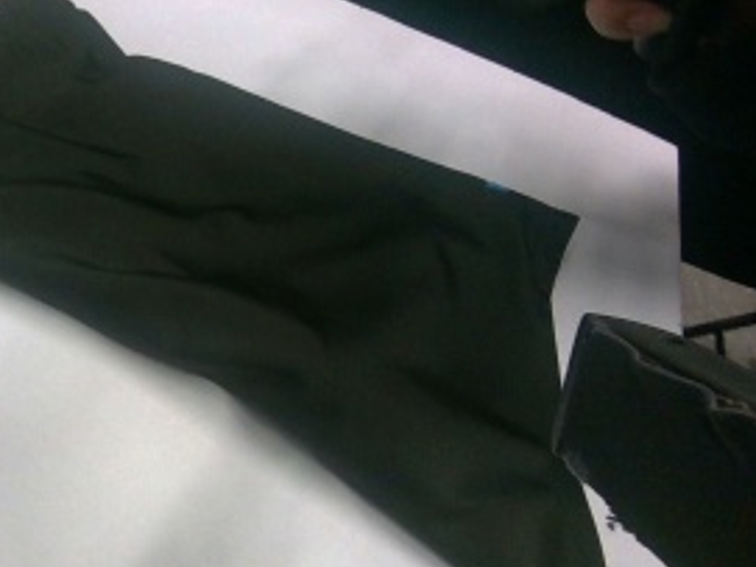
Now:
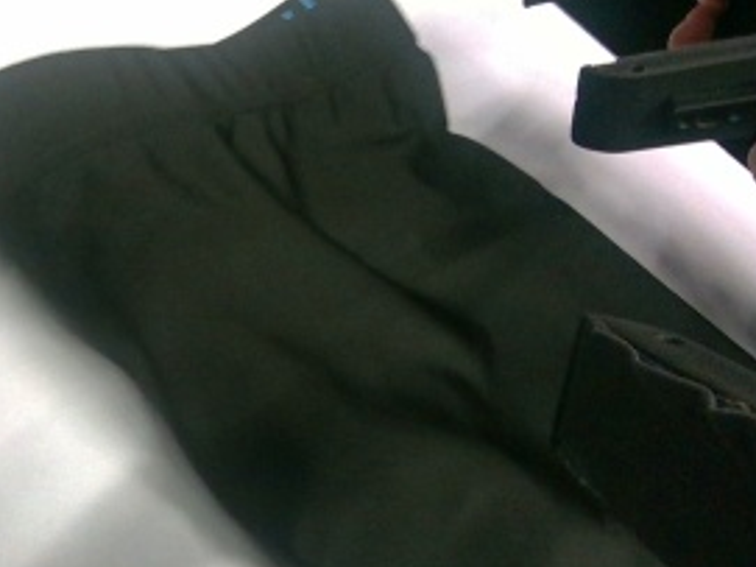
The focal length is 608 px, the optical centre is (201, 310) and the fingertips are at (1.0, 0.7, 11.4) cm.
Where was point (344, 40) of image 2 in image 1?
[16, 16]
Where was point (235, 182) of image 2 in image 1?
out of view
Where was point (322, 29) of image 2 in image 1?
out of view
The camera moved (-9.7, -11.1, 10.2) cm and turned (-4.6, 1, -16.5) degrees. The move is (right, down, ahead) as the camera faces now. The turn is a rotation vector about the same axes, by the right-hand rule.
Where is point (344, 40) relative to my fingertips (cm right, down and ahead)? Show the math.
Match in image 1: (16, 16)
Lens distortion: small
Corrected for the turn = (16, 16) rotated by (4.6, -1, 16.5) degrees = (99, -93)
Shift in x = 99 - 344 = -245 px
Pixels from centre = 99 - 201 = -102 px
Depth = (focal length × move right - pixels from centre × move ahead) / shift = (608 × (-9.7) - (-102) × 10.2) / (-245) = (-5897.6 - (-1040.4)) / (-245) = -4857.2 / (-245) = 19.8 cm
Right of the camera = (x - centre x) × depth / focal length = (344 - 201) × 19.8 / 608 = 4.7 cm
Down from the camera = (y - centre y) × depth / focal length = (40 - 310) × 19.8 / 608 = -8.8 cm
From the fingertips = (right, down, depth) - fingertips = (4.7, -8.8, 19.8) - (1.0, 0.7, 11.4) = (3.7, -9.5, 8.4) cm
Between the fingers? no
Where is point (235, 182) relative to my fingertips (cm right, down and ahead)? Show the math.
Match in image 1: out of view, so can't triangulate
Estimated depth ≈ 15.2 cm
Right of the camera = (x - centre x) × depth / focal length = (235 - 201) × 15.2 / 608 = 0.8 cm
Down from the camera = (y - centre y) × depth / focal length = (182 - 310) × 15.2 / 608 = -3.2 cm
From the fingertips = (right, down, depth) - fingertips = (0.8, -3.2, 15.2) - (1.0, 0.7, 11.4) = (-0.2, -3.9, 3.8) cm
Between the fingers? no
